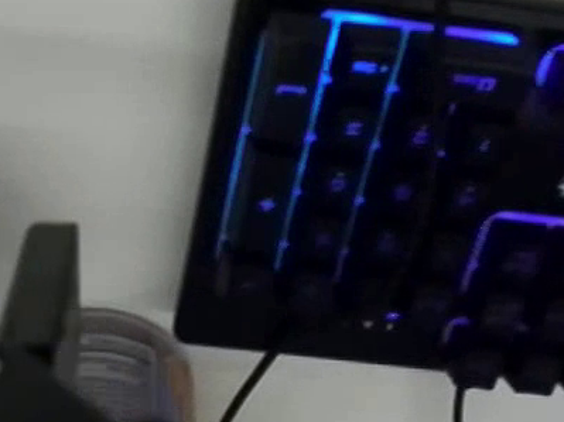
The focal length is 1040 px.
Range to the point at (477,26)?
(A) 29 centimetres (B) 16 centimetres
(A)
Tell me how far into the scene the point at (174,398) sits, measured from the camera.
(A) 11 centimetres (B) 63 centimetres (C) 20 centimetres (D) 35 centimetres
(D)
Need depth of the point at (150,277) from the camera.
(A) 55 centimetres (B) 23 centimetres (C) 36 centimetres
(C)
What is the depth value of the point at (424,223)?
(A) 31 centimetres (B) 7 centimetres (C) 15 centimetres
(A)
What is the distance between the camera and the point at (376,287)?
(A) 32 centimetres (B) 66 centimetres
(A)
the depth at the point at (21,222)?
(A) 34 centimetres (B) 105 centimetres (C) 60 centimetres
(A)
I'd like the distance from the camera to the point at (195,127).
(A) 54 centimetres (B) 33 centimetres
(B)
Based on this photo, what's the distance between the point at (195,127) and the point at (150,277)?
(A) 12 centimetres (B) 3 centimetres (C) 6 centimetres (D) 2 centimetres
(C)
